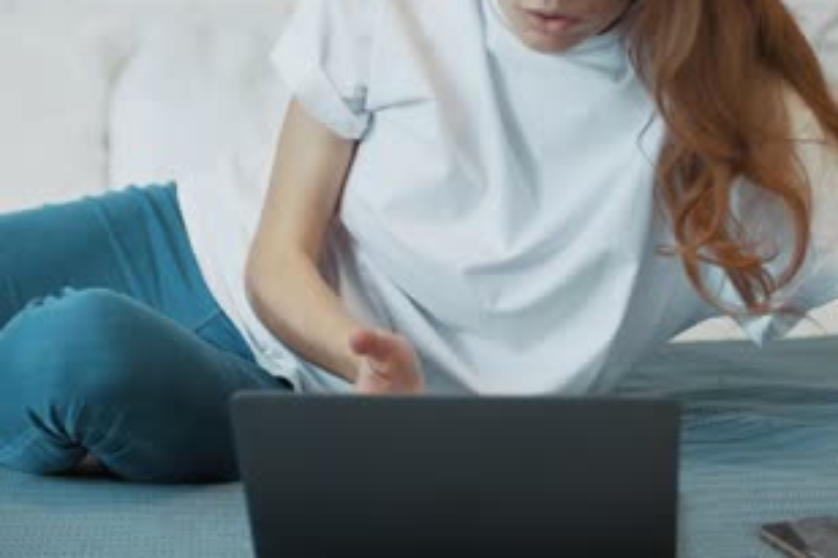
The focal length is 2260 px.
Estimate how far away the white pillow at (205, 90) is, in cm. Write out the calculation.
Opposite edges: (109, 100), (282, 100)
Real span: about 23.4 cm
Apparent span = 282 - 109 = 173 px
Depth = focal length * real span / apparent span = 2260 * 23.4 / 173 = 305.7 cm
